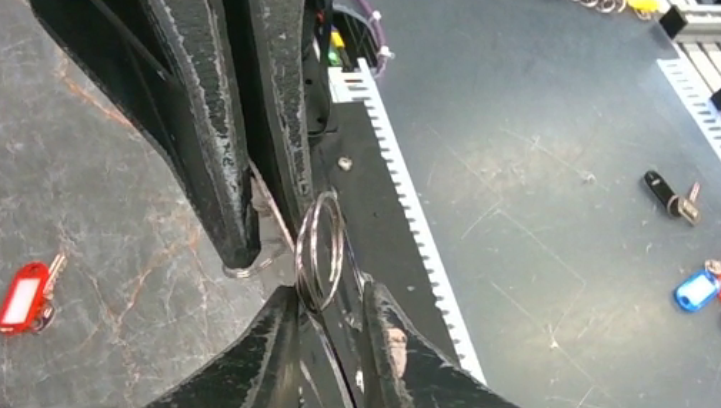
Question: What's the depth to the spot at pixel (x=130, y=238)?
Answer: 40.0 cm.

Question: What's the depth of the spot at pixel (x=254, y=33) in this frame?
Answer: 10.8 cm.

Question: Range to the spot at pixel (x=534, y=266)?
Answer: 47.9 cm.

